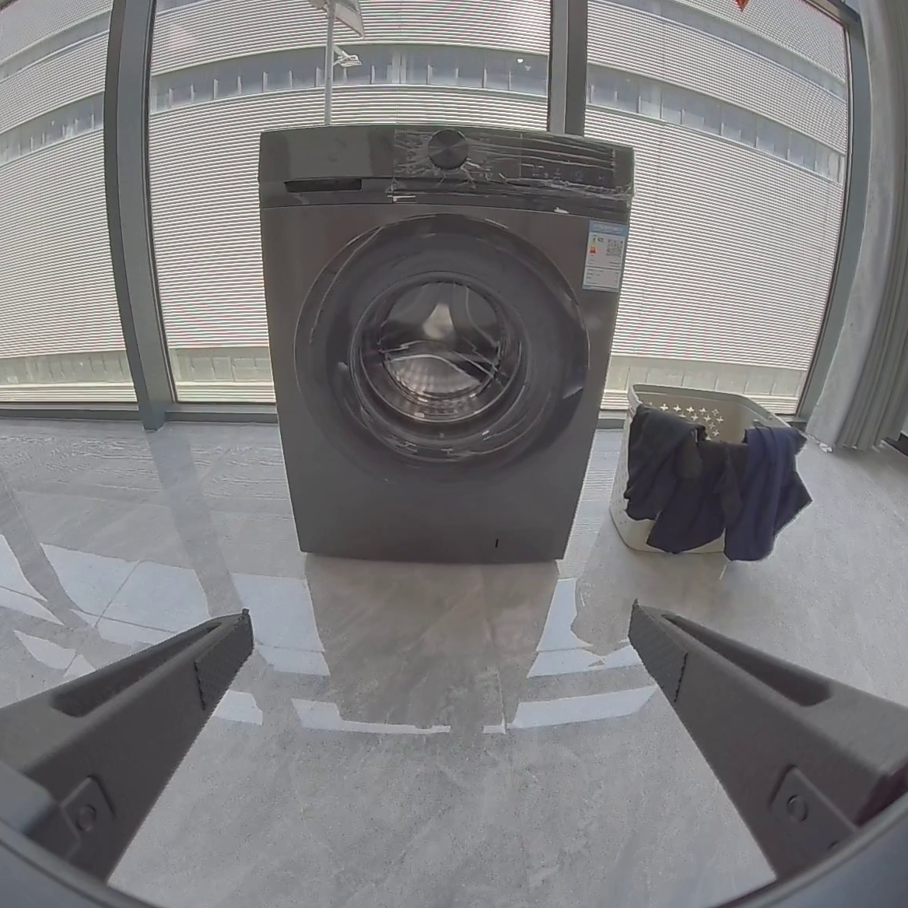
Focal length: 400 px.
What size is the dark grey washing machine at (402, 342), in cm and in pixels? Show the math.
Real span ≈ 58.5 cm
Edges: (270, 340), (610, 347)
Span in the image = √((610 - 270)² + (347 - 340)²) = 340 px
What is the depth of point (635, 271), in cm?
136.6
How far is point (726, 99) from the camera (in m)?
1.056
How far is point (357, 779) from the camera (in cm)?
45.4
